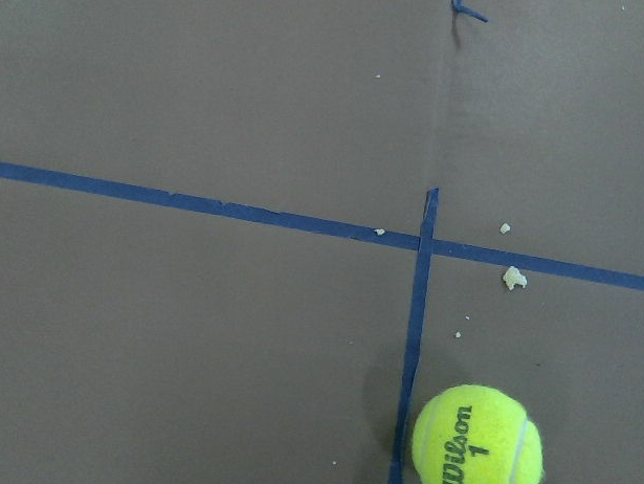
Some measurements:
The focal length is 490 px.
need distance the spot at pixel (275, 112) to the spot at pixel (193, 86)
(Unit: cm) Format: JSON -> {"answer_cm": 5.7}
Tell me which of the spot at pixel (266, 370) and the spot at pixel (495, 24) is more distant from the lens. Format: JSON -> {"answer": "spot at pixel (495, 24)"}
Is the spot at pixel (193, 86) more distant from the camera than 50 cm? Format: JSON -> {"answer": false}
